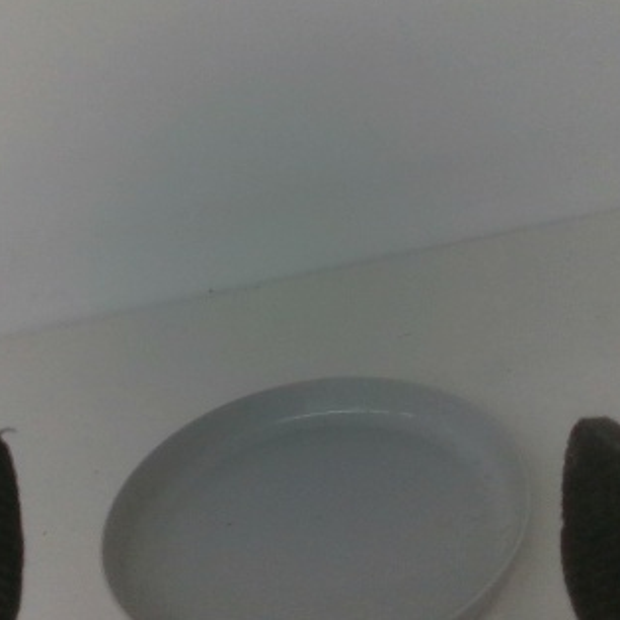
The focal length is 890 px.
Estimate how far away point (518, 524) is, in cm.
37.2
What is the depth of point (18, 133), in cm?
60.0
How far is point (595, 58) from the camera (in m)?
0.610
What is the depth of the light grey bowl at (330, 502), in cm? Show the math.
Physical size ≈ 18.9 cm
Edges: (117, 499), (528, 499)
Apparent size = 528 - 117 = 411 px
Distance from the camera = focal length · physical size / apparent size = 890 · 18.9 / 411 = 40.9 cm
